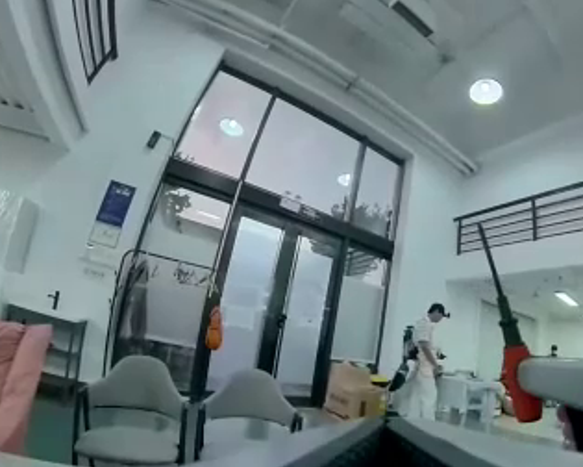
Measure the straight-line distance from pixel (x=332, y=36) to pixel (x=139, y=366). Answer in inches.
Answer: 190.9 inches or so.
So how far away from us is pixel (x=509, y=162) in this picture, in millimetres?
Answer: Approximately 4229 millimetres.
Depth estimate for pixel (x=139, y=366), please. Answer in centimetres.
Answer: 138.9 centimetres, roughly.
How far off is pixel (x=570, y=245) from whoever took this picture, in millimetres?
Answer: That's 2607 millimetres.
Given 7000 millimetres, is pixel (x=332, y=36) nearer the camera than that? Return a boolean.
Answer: True
